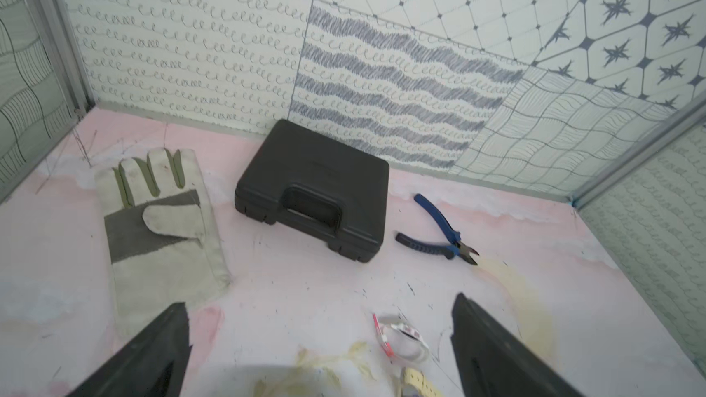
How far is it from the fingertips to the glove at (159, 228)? Approximately 365 mm.
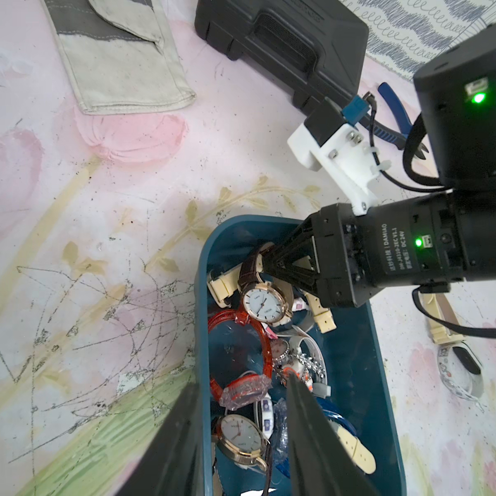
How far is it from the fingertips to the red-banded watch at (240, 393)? Approximately 129 mm.
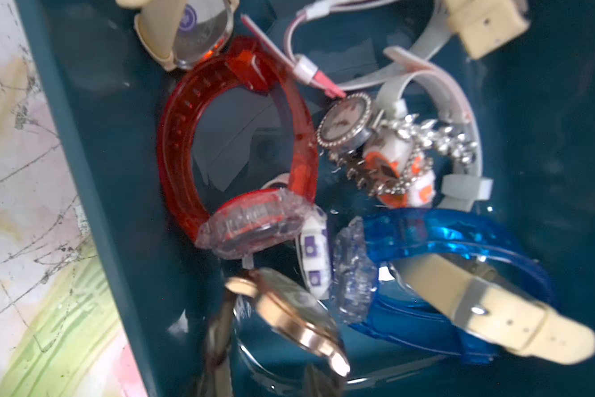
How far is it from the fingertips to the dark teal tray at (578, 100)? Approximately 141 mm.
